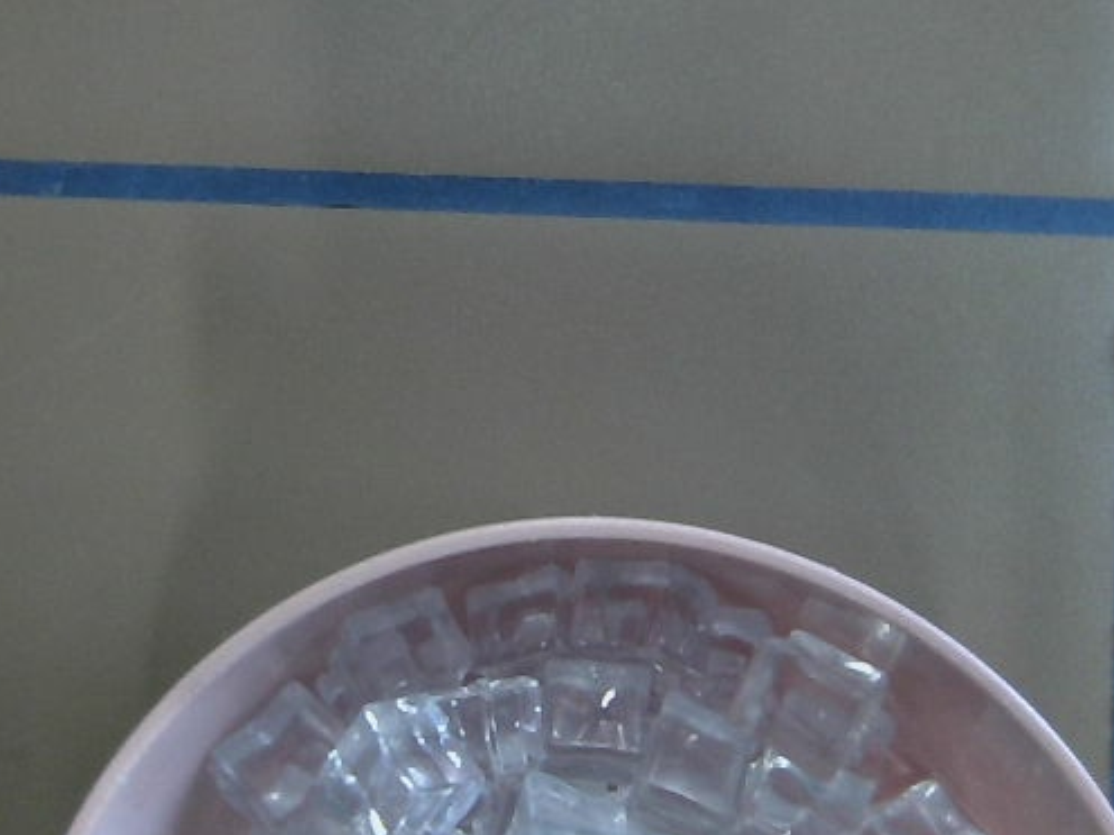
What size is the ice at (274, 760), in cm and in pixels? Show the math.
True span ≈ 3.0 cm
Endpoints: (227, 801), (331, 712)
Span in the image = sqrt((331 - 227)^2 + (801 - 712)^2) = 137 px
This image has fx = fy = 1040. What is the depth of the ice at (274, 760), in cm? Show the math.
Distance = focal length * true span / span in the image = 1040 * 3.0 / 137 = 22.8 cm
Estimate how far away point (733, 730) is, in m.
0.216
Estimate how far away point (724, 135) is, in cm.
27.9
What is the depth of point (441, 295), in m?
0.279
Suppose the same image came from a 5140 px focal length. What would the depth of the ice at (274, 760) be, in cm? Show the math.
Distance = focal length * true span / span in the image = 5140 * 3.0 / 137 = 112.6 cm
